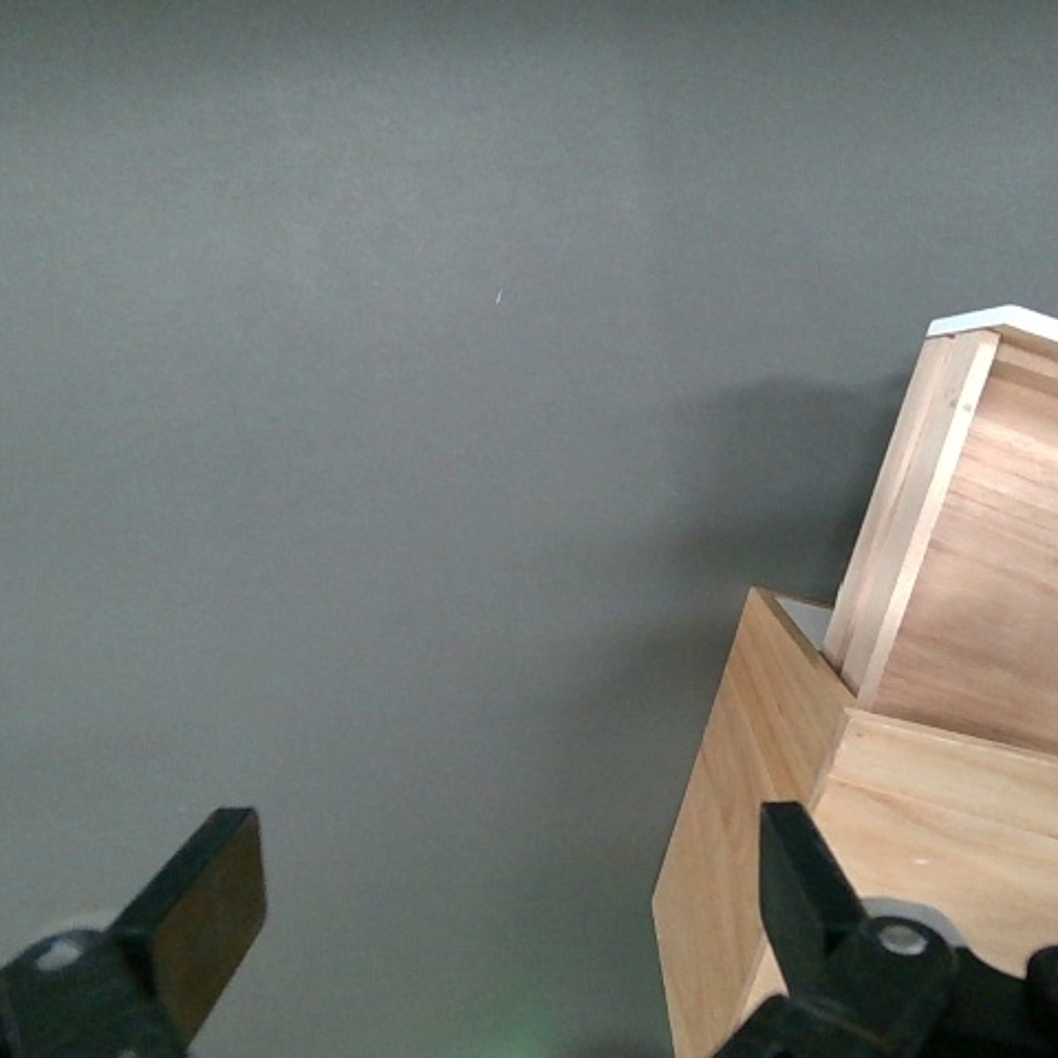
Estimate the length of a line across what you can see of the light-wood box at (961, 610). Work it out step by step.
Real size ≈ 29.2 cm
Edge pixels: (961, 318), (961, 926)
Apparent size = 926 - 318 = 608 px
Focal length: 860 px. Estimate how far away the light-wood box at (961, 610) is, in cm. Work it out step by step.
Distance = focal length · real size / apparent size = 860 · 29.2 / 608 = 41.3 cm
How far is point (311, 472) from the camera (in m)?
0.566
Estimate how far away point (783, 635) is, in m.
0.501
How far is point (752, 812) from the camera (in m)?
0.473
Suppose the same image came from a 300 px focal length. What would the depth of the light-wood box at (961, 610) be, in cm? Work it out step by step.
Distance = focal length · real size / apparent size = 300 · 29.2 / 608 = 14.4 cm
